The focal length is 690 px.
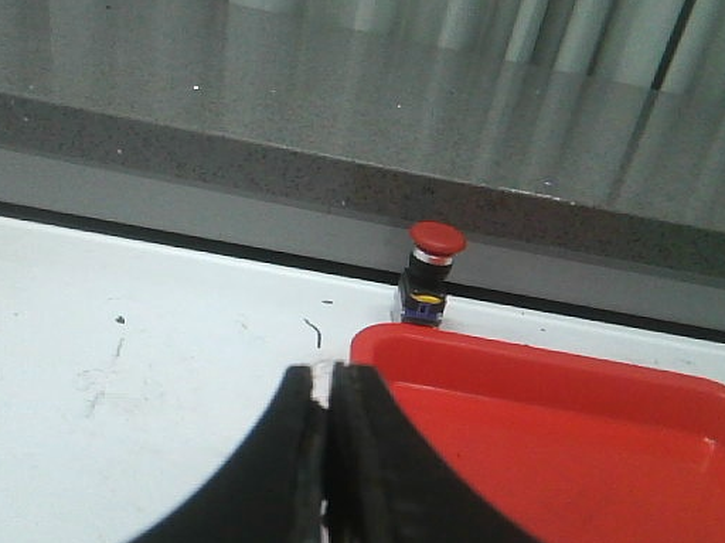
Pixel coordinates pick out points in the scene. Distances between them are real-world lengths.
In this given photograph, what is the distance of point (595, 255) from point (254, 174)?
0.885ft

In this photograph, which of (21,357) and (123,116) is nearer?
(21,357)

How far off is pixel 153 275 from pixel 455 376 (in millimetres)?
224

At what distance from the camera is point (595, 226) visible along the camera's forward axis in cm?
53.5

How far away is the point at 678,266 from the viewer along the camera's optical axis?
1.808 feet

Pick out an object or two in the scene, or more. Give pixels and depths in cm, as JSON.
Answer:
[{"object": "red tray", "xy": [560, 458], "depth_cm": 40.6}]

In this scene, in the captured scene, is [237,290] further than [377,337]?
Yes

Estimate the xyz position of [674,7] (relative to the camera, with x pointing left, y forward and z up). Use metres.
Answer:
(-0.492, 1.119, 0.417)

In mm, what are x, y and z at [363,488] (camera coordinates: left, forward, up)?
(0, 82, -25)

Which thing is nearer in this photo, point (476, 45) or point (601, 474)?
point (601, 474)

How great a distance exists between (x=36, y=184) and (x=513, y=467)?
39.7cm

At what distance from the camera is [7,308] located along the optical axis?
421 millimetres

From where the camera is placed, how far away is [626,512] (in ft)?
1.24

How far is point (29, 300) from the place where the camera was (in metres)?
0.43

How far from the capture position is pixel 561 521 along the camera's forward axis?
36.1 centimetres

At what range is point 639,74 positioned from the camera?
1.16 meters

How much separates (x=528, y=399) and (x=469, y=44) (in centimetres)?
82.3

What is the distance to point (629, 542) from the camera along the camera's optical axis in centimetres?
35.8
